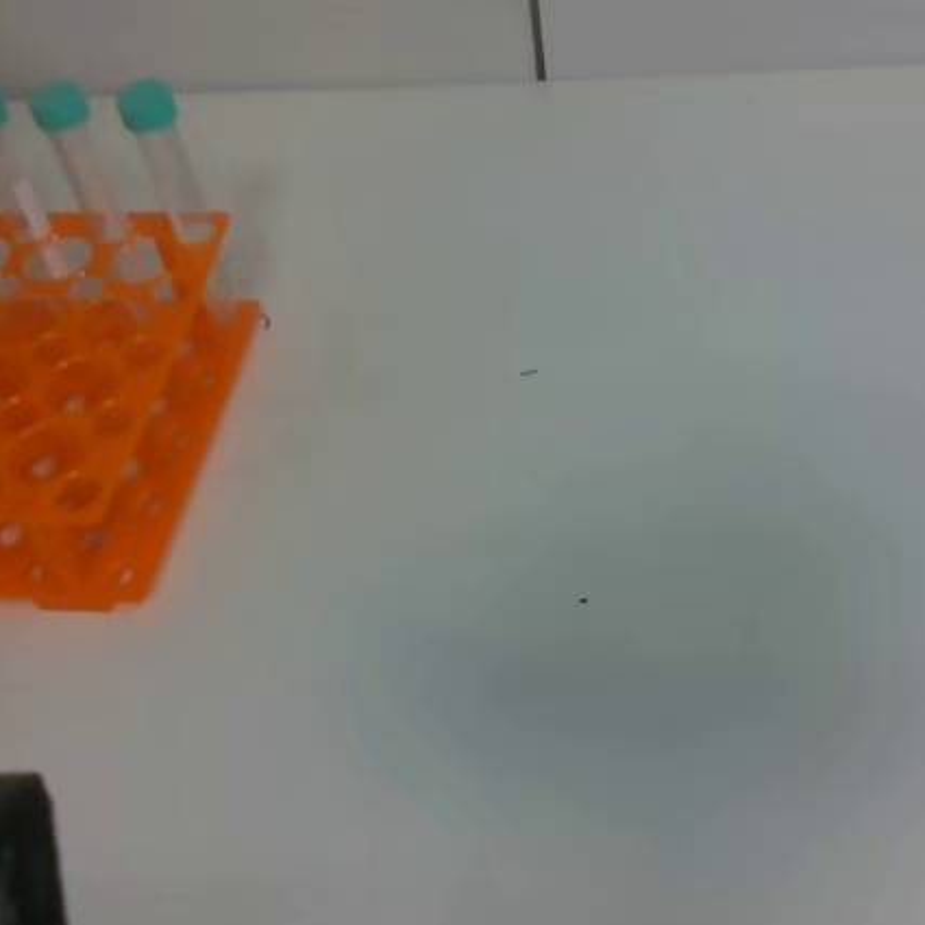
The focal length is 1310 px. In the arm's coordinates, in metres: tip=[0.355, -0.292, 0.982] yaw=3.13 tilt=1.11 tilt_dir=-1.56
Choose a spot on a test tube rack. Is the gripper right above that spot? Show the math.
Test tube rack: pixel (20, 418)
Where the gripper would land: below the picture
Offset right in the picture ≈ -0.198 m
Offset up in the picture ≈ 0.297 m
Picture right, in the arm's axes = (cos(yaw), sin(yaw)) = (cos(3.13), sin(3.13)) = (-1.000, 0.012)
Picture up, in the arm's axes = (-sin(yaw), cos(yaw)) = (-0.012, -1.000)
Move = offset right × picture right + offset up × picture up = -0.198 × (-1.000, 0.012) + 0.297 × (-0.012, -1.000) = (0.194, -0.299) m
New position = tip + move = (0.355, -0.292) + (0.194, -0.299) = (0.549, -0.591) m
Length of the move = √(0.194² + (-0.299)²) = 0.356 m
Lined up (within 0.02 m)? 0.356 ≥ 0.02, so no
